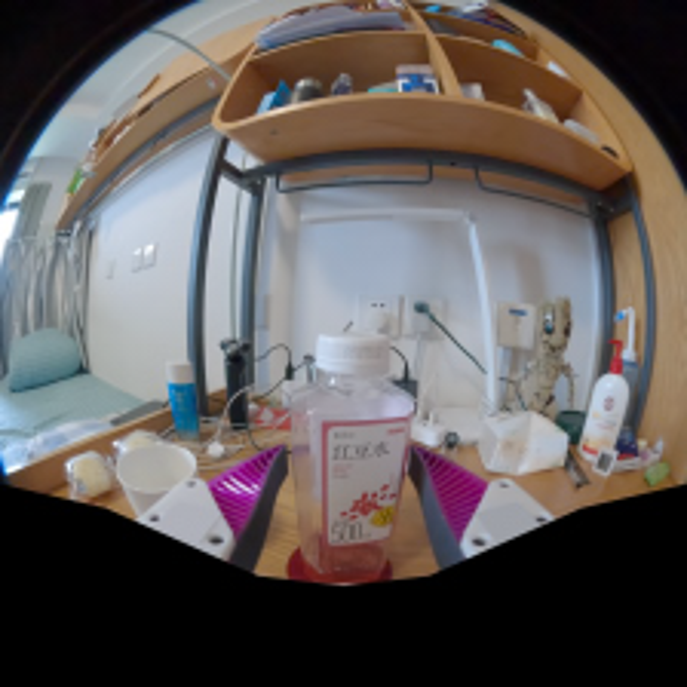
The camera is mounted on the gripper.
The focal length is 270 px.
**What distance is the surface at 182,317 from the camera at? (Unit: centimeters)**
67.8 cm

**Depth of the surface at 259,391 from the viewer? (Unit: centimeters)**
59.9 cm

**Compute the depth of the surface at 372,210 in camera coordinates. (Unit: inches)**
16.6 in

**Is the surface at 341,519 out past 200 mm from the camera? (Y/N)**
N

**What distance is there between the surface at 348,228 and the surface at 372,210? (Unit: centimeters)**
11.7 cm

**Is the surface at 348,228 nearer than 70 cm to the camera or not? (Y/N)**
Y

